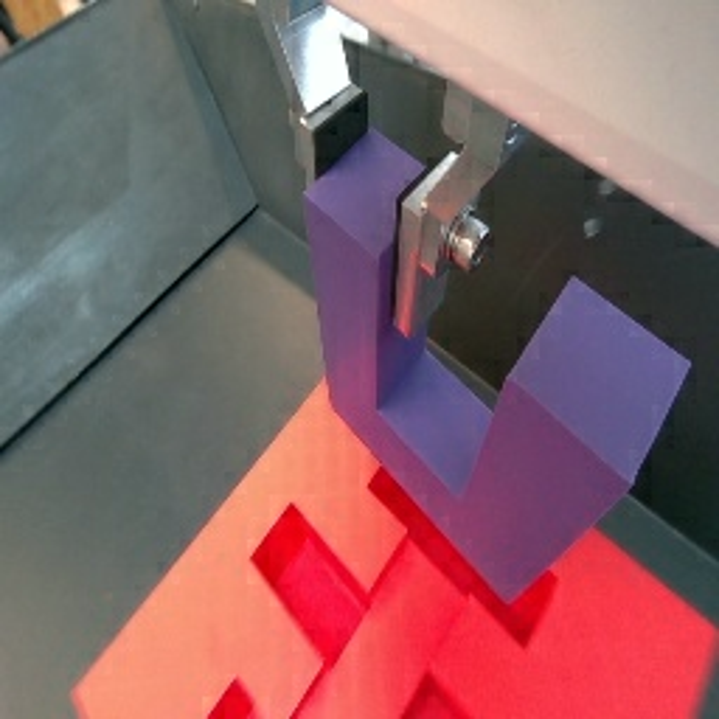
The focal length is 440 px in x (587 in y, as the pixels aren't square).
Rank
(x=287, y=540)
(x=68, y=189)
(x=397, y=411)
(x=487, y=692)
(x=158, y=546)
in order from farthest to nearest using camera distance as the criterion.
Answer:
(x=68, y=189) > (x=158, y=546) > (x=287, y=540) > (x=487, y=692) > (x=397, y=411)

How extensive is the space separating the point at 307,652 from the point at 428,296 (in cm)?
16.1

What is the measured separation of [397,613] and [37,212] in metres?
0.402

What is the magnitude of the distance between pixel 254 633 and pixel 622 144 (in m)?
0.233

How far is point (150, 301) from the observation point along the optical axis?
42.6 centimetres

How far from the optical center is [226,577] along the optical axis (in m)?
0.246

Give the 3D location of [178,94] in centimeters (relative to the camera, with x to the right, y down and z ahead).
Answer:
(-17.9, -20.6, 45.0)

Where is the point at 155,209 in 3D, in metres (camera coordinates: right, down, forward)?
(-0.195, -0.112, 0.435)

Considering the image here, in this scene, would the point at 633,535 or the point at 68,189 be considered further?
the point at 68,189

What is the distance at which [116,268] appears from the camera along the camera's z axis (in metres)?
0.416

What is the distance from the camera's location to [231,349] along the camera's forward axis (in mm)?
393

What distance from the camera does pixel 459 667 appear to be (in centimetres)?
20.9

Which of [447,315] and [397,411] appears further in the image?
[447,315]

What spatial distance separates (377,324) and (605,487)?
0.234 ft

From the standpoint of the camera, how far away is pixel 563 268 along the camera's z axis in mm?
268

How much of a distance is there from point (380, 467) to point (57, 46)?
0.424 m

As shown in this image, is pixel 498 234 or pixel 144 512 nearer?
pixel 498 234

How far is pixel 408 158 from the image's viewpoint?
0.439 feet

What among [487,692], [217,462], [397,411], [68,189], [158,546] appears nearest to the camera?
[397,411]

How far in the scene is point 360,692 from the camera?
218 millimetres

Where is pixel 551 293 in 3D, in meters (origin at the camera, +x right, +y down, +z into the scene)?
(0.129, -0.032, 0.280)

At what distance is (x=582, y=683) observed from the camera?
0.200 meters

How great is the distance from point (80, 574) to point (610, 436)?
35.1cm
